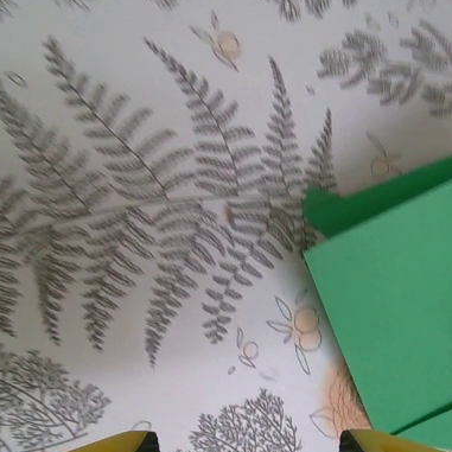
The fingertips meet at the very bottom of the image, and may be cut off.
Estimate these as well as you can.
The paper at column 451, row 304 sits 10.8 cm from the gripper's fingertips.
